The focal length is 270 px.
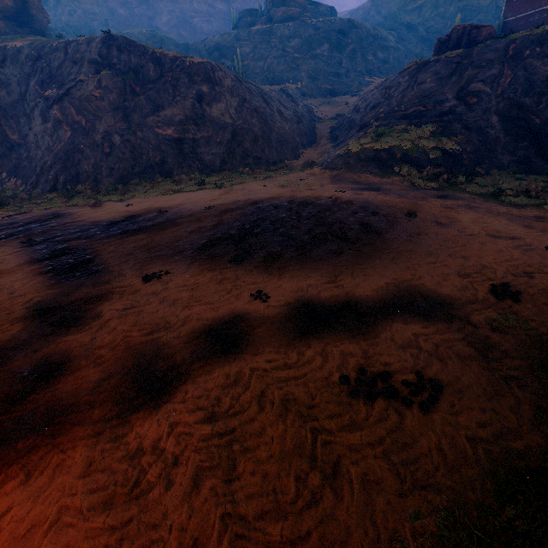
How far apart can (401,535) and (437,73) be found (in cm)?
3013

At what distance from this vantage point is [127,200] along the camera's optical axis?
59.5ft

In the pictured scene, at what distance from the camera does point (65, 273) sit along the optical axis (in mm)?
8977

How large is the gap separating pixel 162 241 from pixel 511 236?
488 inches

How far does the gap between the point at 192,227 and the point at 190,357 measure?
27.5 ft

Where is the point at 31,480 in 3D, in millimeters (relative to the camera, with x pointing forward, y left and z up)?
(3521, 3120, -2658)

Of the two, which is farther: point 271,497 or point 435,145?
point 435,145

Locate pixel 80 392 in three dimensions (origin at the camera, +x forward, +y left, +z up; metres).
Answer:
(4.70, 3.31, -2.04)

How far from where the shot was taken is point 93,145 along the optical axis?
76.0ft

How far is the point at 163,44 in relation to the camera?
2233 inches

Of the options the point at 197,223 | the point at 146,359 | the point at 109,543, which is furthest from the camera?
the point at 197,223

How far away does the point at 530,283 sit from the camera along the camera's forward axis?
21.4ft

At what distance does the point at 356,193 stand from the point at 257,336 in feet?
41.5

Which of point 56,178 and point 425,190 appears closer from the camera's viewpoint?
point 425,190

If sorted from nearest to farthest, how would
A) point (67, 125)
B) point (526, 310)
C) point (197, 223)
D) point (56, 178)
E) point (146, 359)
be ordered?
point (146, 359) → point (526, 310) → point (197, 223) → point (56, 178) → point (67, 125)

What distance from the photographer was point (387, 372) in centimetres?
441

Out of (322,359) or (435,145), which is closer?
(322,359)

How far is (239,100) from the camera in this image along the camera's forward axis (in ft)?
87.4

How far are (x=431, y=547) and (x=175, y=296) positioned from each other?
254 inches

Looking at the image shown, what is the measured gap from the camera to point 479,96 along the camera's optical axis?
1923 cm

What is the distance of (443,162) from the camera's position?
664 inches

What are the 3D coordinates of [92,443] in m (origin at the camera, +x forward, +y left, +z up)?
(3.91, 2.58, -2.41)

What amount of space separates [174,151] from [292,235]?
18.8m
